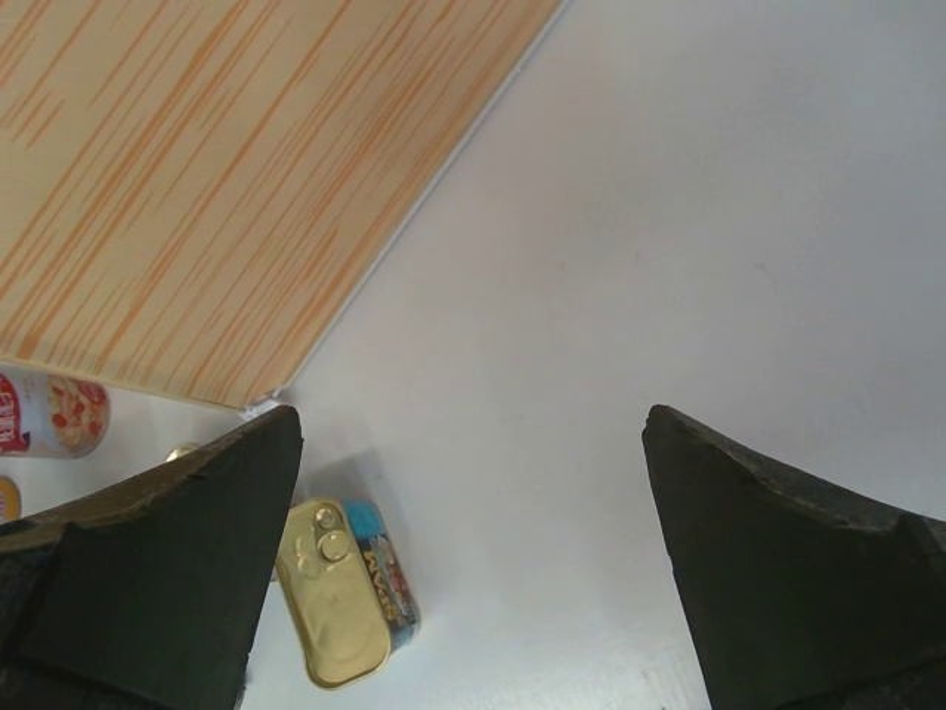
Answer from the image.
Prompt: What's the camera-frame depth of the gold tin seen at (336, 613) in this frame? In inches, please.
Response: The camera is 12.7 inches from the gold tin seen at (336, 613).

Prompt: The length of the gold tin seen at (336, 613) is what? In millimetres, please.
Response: I make the gold tin seen at (336, 613) about 99 millimetres.

